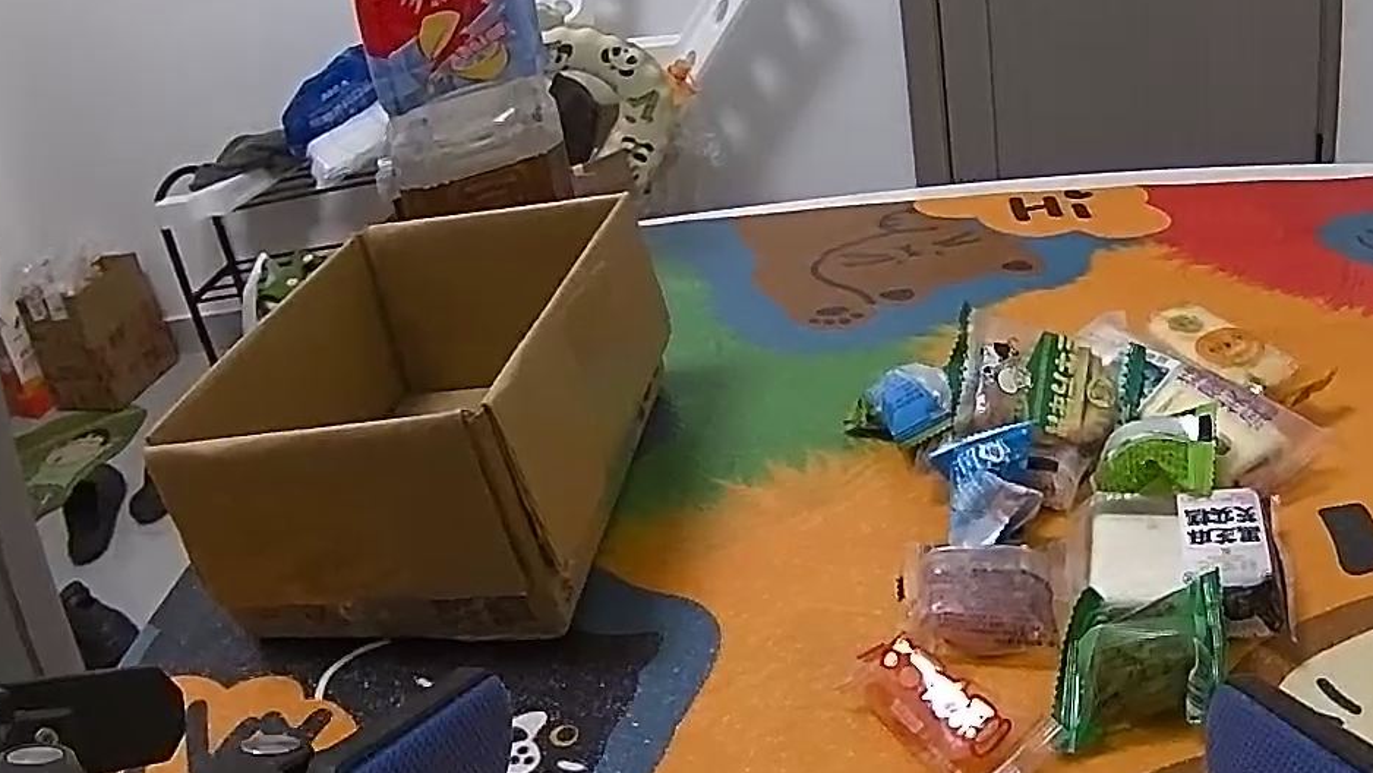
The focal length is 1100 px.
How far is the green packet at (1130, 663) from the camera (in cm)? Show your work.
True span ≈ 5.1 cm
Opposite edges: (1058, 675), (1223, 649)
Apparent span = √((1223 − 1058)² + (675 − 649)²) = 167 px
Depth = focal length × true span / apparent span = 1100 × 5.1 / 167 = 33.6 cm
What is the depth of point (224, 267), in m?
2.24
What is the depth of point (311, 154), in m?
1.96
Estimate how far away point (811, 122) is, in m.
2.09
